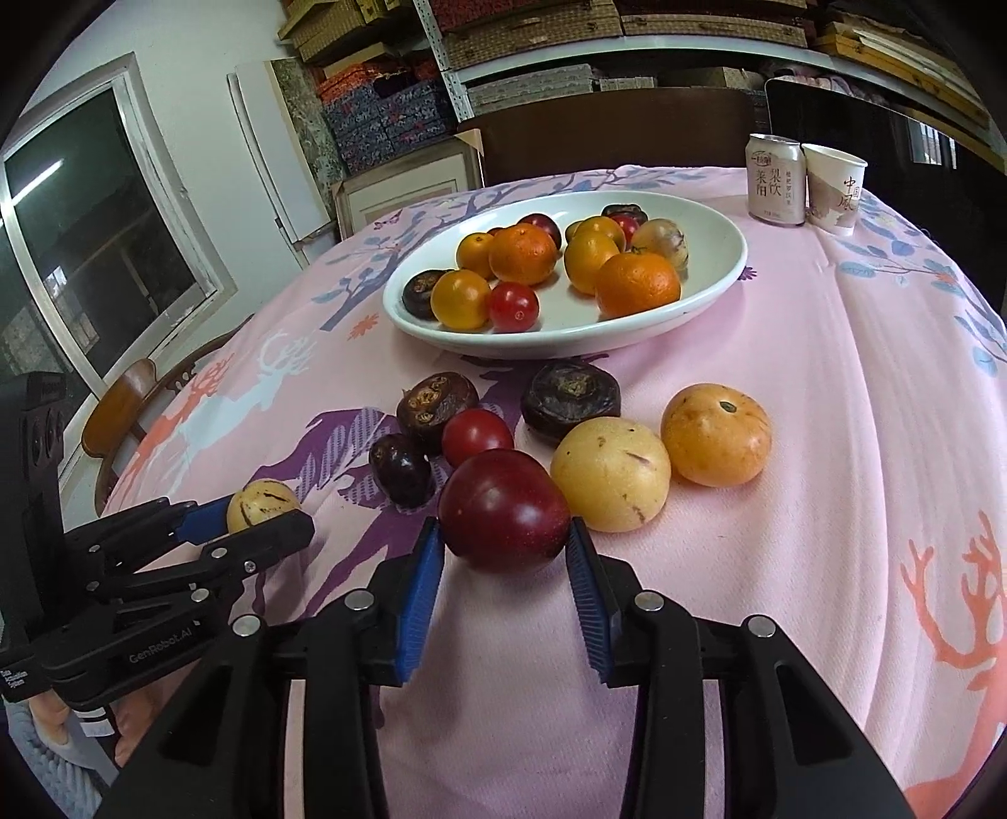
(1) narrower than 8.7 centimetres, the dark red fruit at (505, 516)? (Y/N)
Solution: Y
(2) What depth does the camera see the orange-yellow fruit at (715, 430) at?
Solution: I'd estimate 11.8 centimetres.
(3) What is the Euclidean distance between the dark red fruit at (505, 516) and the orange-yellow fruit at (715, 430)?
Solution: roughly 7.6 centimetres
